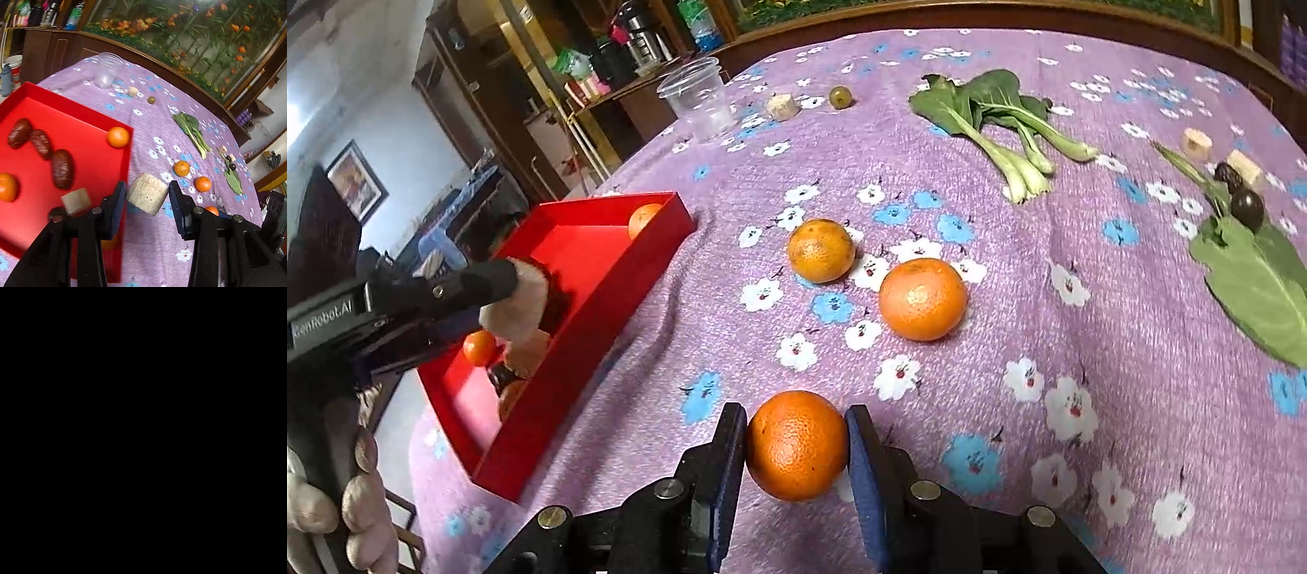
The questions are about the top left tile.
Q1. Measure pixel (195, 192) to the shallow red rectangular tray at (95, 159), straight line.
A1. 20.8 centimeters

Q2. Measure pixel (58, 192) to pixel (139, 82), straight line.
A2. 45.0 centimeters

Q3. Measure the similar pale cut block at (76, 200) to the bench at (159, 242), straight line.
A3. 13.2 centimeters

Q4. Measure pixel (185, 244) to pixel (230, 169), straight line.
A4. 34.8 centimeters

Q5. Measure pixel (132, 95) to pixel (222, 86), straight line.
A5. 137.5 centimeters

